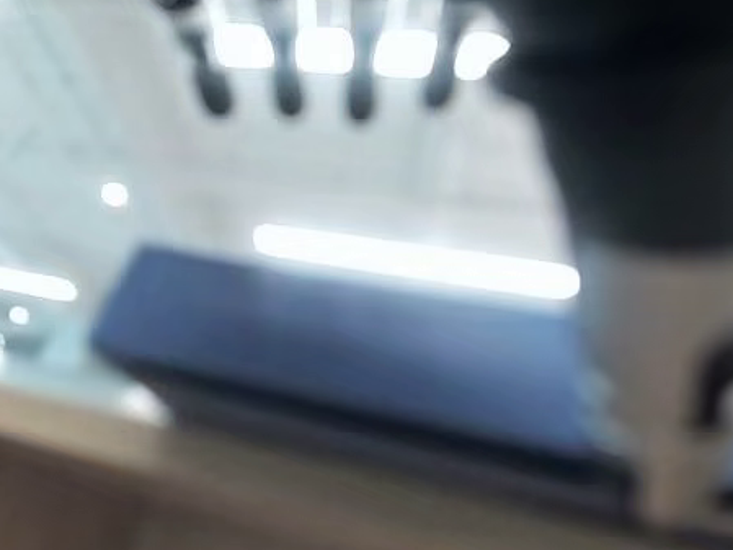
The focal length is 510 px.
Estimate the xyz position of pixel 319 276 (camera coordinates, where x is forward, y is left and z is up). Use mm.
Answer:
(174, 16, -1)

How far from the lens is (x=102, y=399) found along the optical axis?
0.173m

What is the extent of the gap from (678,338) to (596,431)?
0.122ft

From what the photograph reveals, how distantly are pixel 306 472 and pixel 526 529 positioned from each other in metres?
0.067

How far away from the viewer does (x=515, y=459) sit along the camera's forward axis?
14.0 centimetres

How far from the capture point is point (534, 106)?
0.064 m

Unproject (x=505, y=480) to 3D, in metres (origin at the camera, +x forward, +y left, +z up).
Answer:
(0.145, -0.040, -0.060)

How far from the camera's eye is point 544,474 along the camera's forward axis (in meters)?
0.140

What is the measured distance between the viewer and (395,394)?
148mm

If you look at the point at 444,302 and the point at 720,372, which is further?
the point at 444,302

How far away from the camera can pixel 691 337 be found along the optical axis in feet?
0.269

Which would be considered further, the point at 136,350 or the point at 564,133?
the point at 136,350

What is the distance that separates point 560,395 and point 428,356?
38mm

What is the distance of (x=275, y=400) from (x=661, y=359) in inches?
4.10

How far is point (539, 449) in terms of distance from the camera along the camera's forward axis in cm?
13.8

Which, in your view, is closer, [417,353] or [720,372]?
[720,372]

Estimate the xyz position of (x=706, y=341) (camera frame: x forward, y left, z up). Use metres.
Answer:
(0.082, -0.053, -0.011)

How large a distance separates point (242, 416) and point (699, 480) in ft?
0.401

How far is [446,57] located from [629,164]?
0.120 m

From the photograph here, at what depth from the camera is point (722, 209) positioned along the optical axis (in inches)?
2.69

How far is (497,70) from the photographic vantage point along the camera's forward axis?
6.4cm
